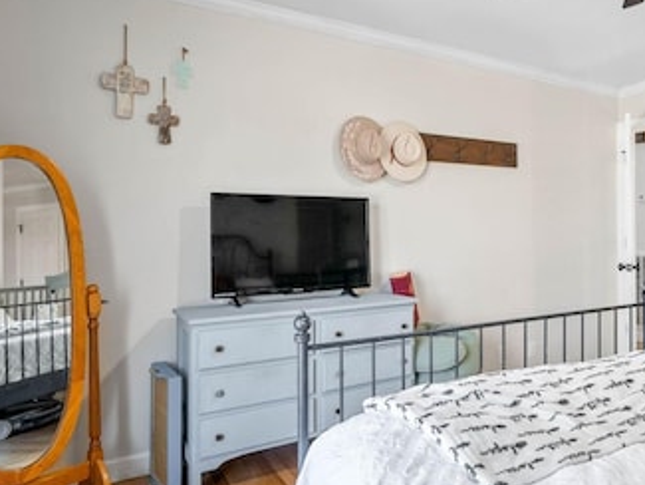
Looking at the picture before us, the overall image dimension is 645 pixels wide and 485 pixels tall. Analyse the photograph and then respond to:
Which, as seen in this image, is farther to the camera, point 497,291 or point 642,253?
point 642,253

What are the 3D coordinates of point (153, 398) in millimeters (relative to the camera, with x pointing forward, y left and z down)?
(2745, 762, 733)

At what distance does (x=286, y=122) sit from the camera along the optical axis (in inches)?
121

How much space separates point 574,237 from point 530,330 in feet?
2.82

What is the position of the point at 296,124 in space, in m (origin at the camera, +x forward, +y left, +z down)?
(3.11, 0.12, -0.69)

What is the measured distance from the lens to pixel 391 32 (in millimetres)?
3259

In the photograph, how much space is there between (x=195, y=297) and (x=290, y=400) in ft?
2.44

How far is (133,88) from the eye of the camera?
2774 mm

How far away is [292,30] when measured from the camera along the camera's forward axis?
10.2 feet

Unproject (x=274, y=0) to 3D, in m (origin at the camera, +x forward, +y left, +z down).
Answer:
(2.93, 0.23, -1.32)

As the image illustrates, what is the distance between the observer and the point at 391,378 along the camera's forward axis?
2.82 meters

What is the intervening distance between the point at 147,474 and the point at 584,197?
139 inches

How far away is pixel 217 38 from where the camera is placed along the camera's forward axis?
294cm

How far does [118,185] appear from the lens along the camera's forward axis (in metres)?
2.80

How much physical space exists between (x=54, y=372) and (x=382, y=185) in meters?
1.92

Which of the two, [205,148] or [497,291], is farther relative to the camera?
[497,291]

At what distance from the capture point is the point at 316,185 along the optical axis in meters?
3.16

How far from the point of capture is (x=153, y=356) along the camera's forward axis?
9.42 ft

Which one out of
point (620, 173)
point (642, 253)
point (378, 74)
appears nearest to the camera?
point (378, 74)

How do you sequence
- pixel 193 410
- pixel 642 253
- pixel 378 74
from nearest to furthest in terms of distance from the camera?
pixel 193 410
pixel 378 74
pixel 642 253

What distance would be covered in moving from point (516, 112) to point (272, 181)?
199 cm

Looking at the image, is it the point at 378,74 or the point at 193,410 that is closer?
the point at 193,410

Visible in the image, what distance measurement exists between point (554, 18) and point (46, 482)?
3.36 metres
